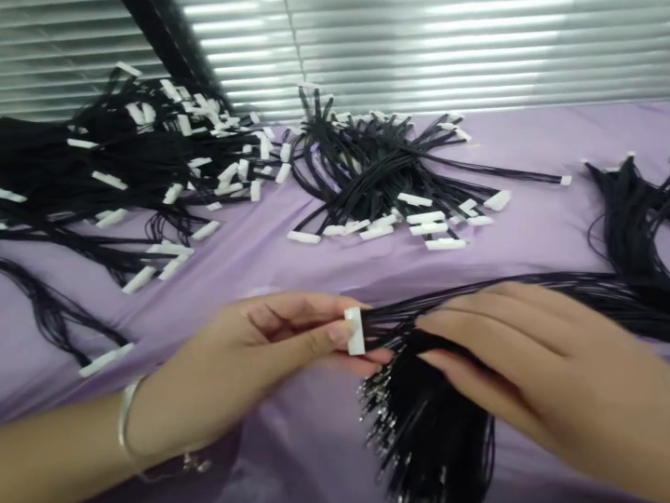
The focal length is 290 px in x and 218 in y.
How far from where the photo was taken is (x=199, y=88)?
1.358 feet

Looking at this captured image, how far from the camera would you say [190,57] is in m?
0.39

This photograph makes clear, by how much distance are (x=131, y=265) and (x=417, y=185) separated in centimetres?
29.7

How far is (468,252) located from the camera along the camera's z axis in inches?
9.92

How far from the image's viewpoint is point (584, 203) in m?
0.28

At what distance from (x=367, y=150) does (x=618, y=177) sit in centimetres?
28.8

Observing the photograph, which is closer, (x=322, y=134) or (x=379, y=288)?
(x=379, y=288)

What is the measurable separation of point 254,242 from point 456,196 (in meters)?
0.21

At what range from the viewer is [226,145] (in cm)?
35.5

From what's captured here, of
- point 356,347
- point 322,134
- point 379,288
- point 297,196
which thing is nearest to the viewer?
point 356,347

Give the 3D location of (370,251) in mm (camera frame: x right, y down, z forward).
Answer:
(34, -1, 272)

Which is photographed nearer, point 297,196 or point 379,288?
point 379,288

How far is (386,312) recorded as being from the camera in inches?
6.76

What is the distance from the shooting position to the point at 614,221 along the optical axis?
0.25 metres

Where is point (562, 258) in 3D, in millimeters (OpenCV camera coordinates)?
(197, 8, 239)

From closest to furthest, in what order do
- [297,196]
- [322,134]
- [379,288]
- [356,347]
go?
[356,347], [379,288], [297,196], [322,134]

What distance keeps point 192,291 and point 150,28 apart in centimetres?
43.4

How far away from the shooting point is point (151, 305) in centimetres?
26.1

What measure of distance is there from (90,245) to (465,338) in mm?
363

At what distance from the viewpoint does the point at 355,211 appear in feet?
0.95

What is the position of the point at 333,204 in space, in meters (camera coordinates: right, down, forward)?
(-0.001, -0.066, 0.307)

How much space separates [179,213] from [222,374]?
0.855ft
